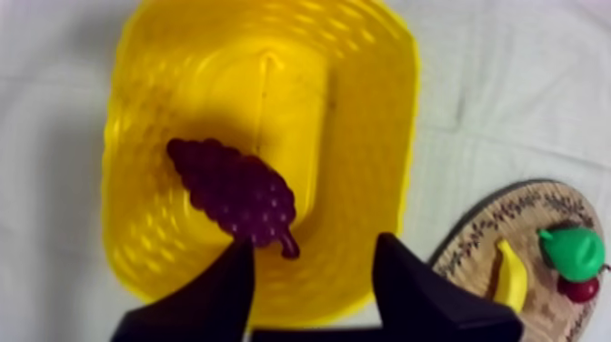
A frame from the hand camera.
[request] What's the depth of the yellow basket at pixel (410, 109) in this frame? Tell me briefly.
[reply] Close to 0.209 meters.
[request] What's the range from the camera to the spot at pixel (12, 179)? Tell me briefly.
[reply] Roughly 0.292 meters.
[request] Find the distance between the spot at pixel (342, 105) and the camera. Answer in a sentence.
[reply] I'd say 0.305 meters.
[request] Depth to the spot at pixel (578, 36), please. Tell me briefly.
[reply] Depth: 0.331 meters.
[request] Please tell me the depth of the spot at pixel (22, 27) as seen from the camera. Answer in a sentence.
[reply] The spot at pixel (22, 27) sits about 0.275 meters away.
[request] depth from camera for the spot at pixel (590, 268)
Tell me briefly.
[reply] About 0.295 meters from the camera.
